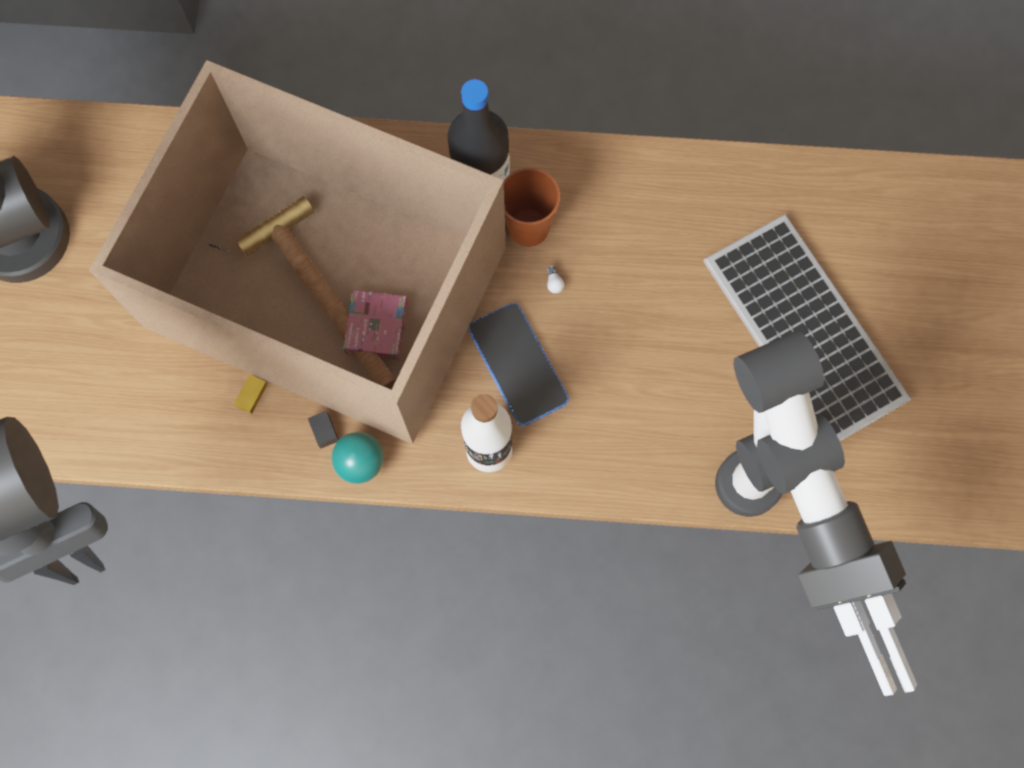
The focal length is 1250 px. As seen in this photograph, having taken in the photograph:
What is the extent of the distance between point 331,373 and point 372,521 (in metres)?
0.980

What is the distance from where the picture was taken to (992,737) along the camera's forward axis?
7.432ft

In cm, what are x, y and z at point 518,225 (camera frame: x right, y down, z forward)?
(0.8, -20.5, 161.7)

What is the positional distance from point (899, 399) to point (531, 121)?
3.943ft

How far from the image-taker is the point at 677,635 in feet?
7.602

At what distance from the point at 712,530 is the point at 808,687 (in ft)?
1.087

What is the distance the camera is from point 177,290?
169.6cm

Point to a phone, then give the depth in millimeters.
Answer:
(518, 364), 1659 millimeters

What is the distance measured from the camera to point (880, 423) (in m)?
1.643

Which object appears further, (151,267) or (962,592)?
(962,592)

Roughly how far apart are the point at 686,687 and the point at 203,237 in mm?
1206

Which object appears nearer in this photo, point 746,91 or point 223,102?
point 223,102

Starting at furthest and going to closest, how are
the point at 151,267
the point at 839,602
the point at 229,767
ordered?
the point at 229,767 → the point at 151,267 → the point at 839,602

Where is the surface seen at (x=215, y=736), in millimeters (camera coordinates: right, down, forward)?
(-539, 641, 2277)

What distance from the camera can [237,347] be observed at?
5.014ft

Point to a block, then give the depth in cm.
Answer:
(250, 394), 164.5 cm

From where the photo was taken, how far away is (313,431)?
1621mm

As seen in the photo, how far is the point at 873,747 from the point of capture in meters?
2.263

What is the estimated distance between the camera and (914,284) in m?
1.692
